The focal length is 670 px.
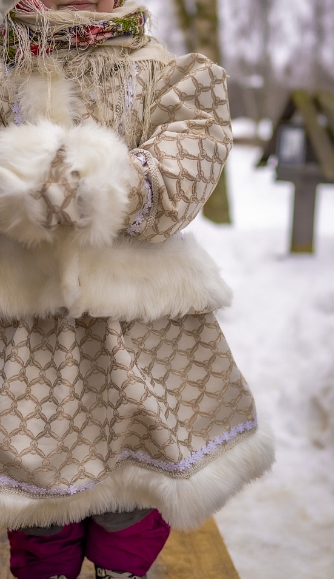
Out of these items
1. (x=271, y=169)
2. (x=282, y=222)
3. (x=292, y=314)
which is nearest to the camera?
(x=292, y=314)

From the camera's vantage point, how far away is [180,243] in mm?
1383

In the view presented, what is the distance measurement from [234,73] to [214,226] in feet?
56.9

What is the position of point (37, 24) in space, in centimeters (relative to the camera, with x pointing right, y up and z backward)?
(-25, 52, -126)

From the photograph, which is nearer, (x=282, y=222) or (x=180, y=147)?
(x=180, y=147)

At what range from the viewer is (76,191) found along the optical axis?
3.50 ft

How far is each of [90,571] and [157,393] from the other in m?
0.63

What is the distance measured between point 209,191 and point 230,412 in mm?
470

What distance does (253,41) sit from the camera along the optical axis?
63.0ft

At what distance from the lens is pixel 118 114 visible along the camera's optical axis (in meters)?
1.33

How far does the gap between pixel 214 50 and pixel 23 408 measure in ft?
14.5

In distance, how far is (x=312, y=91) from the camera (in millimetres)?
4642

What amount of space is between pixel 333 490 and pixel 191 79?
1.42 metres

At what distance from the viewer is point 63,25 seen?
1.25m

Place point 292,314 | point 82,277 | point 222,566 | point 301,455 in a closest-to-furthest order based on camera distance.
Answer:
1. point 82,277
2. point 222,566
3. point 301,455
4. point 292,314

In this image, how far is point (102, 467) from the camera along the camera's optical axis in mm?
1320

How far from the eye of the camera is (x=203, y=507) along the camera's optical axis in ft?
4.39

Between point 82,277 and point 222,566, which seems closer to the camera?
point 82,277

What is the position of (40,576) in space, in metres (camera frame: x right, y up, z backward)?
(-0.27, -0.61, -1.48)

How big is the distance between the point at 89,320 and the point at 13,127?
41cm

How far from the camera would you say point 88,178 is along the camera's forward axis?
3.51ft

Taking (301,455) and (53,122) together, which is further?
(301,455)

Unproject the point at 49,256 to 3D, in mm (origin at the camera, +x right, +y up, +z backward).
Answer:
(-222, 63, -1260)
